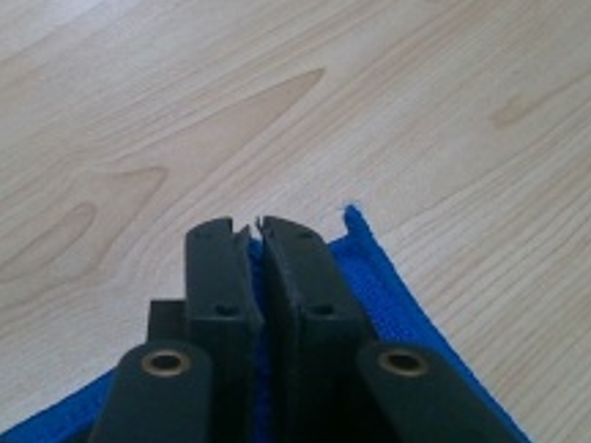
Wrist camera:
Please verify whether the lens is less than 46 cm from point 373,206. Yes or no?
yes
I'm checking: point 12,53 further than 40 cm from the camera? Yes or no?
no
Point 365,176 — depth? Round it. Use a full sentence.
The z-distance from the camera to point 365,176 is 20 cm.
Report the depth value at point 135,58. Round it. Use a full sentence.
From the lens, point 135,58 is about 20 cm away.
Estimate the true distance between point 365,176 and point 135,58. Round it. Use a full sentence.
Point 365,176 and point 135,58 sit about 9 cm from each other.
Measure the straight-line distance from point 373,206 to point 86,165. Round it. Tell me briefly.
Straight-line distance, point 373,206 to point 86,165: 9 cm.
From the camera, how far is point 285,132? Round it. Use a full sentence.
Along the camera's viewing axis, point 285,132 is 20 cm out.
